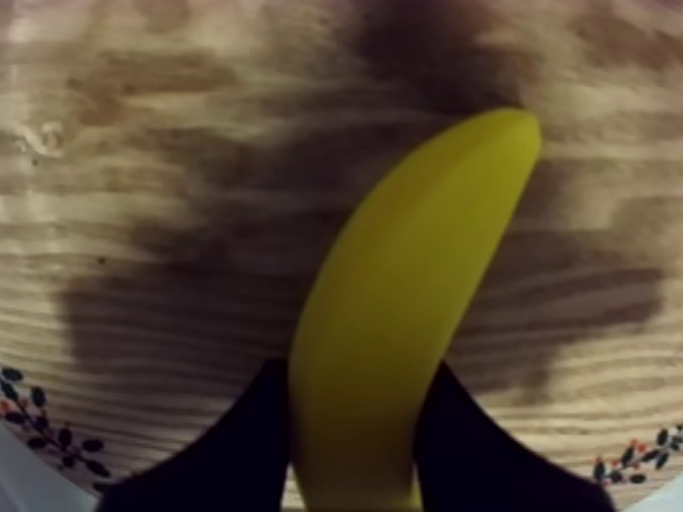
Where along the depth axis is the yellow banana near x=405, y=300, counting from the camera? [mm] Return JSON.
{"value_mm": 93}
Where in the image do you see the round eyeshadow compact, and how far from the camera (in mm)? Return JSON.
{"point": null, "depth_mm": null}
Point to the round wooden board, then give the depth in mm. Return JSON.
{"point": [105, 164], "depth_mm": 112}
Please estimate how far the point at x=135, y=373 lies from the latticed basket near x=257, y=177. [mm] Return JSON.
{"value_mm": null}
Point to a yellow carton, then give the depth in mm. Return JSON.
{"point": null, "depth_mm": null}
